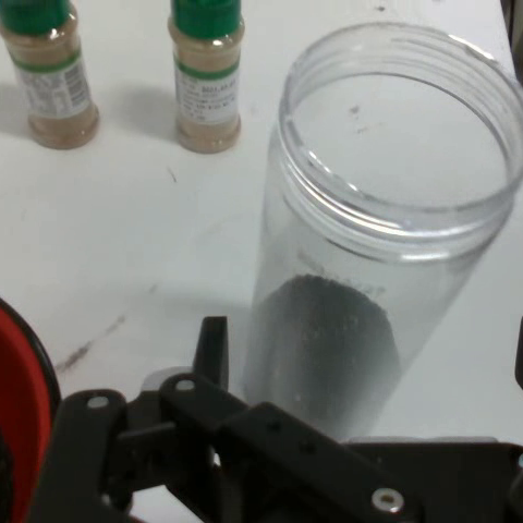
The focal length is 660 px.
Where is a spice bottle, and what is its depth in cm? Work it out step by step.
Pixel: (206, 27)
Opposite edges: (175, 76), (238, 76)
Span in the image = 238 - 175 = 63 px
Real span: about 3.1 cm
Distance from the camera = focal length * real span / span in the image = 660 * 3.1 / 63 = 32.5 cm
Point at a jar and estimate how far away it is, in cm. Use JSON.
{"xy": [404, 141], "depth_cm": 17.2}
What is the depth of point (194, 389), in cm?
13.9
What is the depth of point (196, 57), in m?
0.319
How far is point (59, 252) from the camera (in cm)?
33.3
